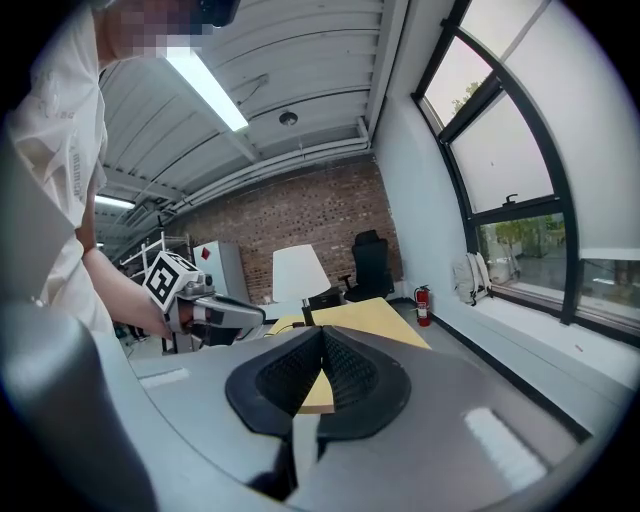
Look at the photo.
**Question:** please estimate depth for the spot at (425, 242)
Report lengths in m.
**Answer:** Roughly 1.478 m.

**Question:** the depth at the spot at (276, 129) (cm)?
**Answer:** About 174.7 cm from the camera.

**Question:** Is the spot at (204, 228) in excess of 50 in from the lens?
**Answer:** Yes.

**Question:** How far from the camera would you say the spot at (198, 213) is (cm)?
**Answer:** The depth is 254.0 cm.

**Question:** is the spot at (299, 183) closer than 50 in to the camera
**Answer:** No.

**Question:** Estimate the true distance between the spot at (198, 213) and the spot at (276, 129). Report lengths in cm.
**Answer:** Close to 226.5 cm.

